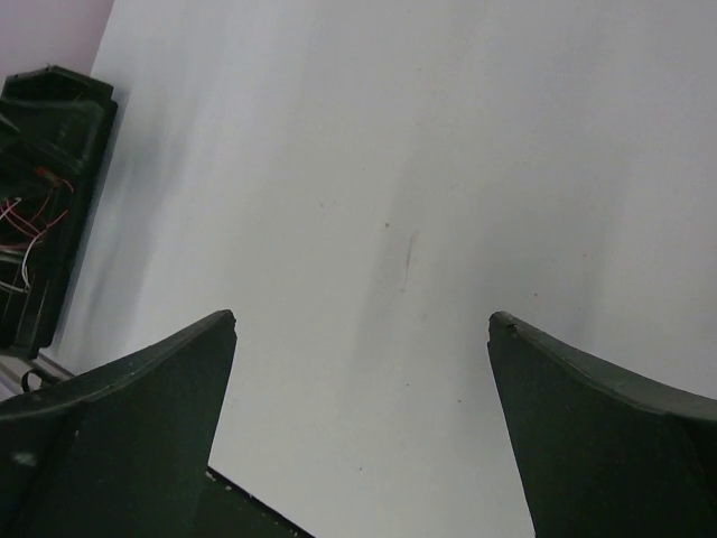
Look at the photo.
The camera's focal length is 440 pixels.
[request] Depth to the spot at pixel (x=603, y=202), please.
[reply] 275 millimetres.
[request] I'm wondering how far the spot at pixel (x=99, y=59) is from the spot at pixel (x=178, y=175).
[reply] 324 millimetres.
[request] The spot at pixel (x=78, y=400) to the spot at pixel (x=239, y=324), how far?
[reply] 342 millimetres.
